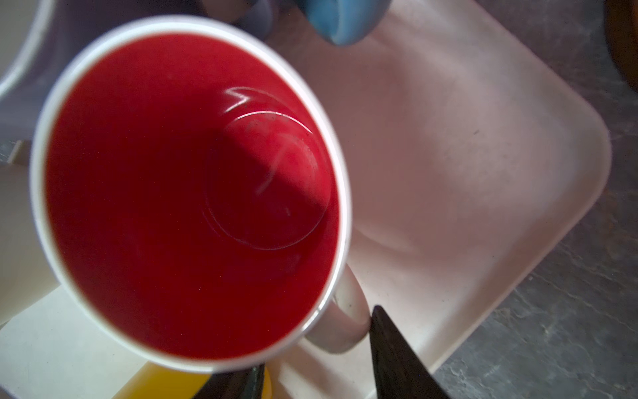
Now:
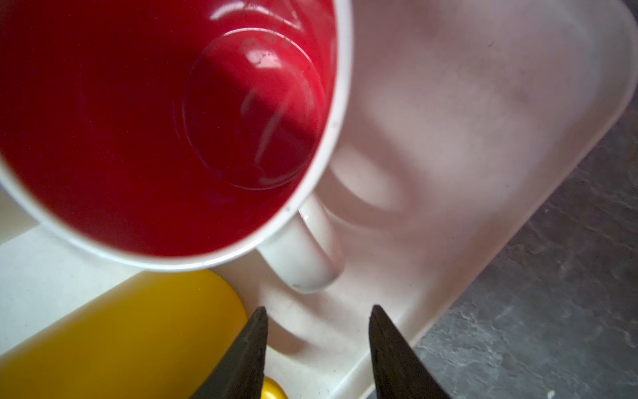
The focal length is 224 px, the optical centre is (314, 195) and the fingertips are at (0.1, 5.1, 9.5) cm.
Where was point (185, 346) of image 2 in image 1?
out of view
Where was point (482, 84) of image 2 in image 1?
[468, 166]
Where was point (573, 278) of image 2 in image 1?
[557, 341]
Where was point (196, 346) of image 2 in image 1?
out of view
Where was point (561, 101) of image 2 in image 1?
[541, 183]
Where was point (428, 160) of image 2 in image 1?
[418, 230]
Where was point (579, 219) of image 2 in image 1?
[561, 288]
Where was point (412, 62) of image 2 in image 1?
[404, 144]
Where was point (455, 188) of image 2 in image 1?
[444, 256]
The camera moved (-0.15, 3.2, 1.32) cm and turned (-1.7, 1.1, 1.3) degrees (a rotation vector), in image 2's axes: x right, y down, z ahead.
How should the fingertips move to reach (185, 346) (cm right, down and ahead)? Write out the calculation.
In image 1: out of view, so can't triangulate
Depth ≈ 8.5 cm
Right of the camera ≈ -4.9 cm
Down from the camera ≈ 5.4 cm
Offset = (right, down, depth) − fingertips = (-4.9, 5.4, 8.5) − (0.1, 5.1, 9.5) = (-5.0, 0.3, -1.0) cm
Between the fingers? maybe
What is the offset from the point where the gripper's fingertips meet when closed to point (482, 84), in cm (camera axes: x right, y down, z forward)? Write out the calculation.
In image 1: (468, 166)
Lens distortion: small
Corrected for the turn = (468, 166) rotated by (1.7, -1.1, -1.3) degrees = (462, 156)
Shift in y = 156 − 84 = 72 px
Pixels from centre = 156 − 195 = -39 px
Depth = (focal length × move down − pixels from centre × move ahead) / shift = (224 × 3.2 − (-39) × 1.32) / 72 = (716.8 − (-51.48)) / 72 = 768.28 / 72 = 10.7 cm
Right of the camera ≈ 8.0 cm
Down from the camera ≈ -4.9 cm
Offset = (right, down, depth) − fingertips = (8.0, -4.9, 10.7) − (0.1, 5.1, 9.5) = (7.9, -10.0, 1.2) cm
Between the fingers? no
